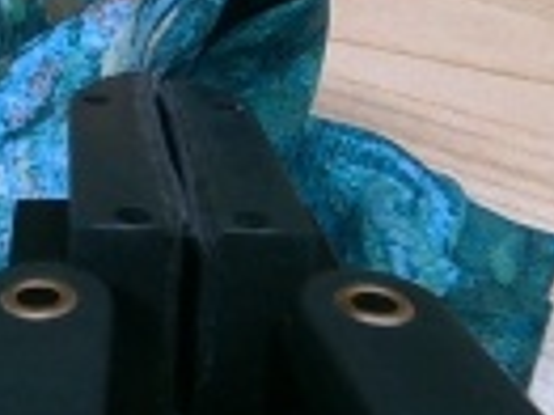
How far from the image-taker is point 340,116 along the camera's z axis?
163 mm

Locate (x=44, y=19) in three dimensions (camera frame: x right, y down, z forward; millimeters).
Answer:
(-35, -28, 134)

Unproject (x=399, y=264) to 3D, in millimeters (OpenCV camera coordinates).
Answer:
(13, 6, 110)

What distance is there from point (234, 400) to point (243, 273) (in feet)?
0.035

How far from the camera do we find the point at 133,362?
0.077m

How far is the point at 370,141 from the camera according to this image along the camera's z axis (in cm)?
12.0

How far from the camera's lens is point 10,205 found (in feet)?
0.353

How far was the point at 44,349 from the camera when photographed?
0.209 feet

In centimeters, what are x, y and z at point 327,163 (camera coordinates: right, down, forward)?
(0.6, -0.6, 11.6)

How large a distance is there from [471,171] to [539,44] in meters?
0.031

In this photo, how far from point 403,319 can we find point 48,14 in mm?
84

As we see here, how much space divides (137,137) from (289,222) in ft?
0.061

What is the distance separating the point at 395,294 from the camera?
0.075 metres

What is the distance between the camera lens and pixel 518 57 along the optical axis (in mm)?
173

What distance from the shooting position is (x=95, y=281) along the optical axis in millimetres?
72

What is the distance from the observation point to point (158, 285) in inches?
3.03

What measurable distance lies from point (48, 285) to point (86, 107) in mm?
27
